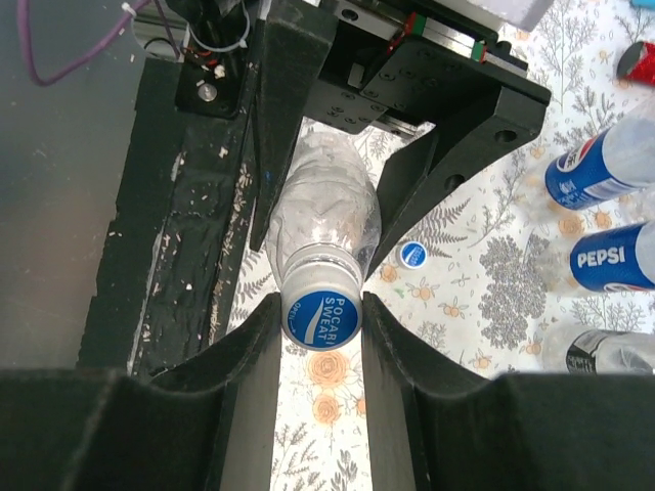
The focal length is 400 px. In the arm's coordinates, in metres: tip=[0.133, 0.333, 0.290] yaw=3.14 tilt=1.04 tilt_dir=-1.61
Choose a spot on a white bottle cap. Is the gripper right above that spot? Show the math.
White bottle cap: at (321, 292)
Spot straight below the gripper: (324, 301)
Offset right in the image ~ -0.002 m
Offset up in the image ~ 0.003 m
Image right, in the arm's axes = (cos(yaw), sin(yaw)) = (cos(3.14), sin(3.14)) = (-1.000, 0.002)
Image up, in the arm's axes = (-sin(yaw), cos(yaw)) = (-0.002, -1.000)
Move = offset right * image right + offset up * image up = -0.002 * (-1.000, 0.002) + 0.003 * (-0.002, -1.000) = (0.002, -0.003) m
Goal = tip + move = (0.133, 0.333) + (0.002, -0.003) = (0.135, 0.330) m
Length of the move = sqrt(0.002**2 + (-0.003)**2) = 0.004 m
Lined up (within 0.02 m)? 0.004 < 0.02, so yes
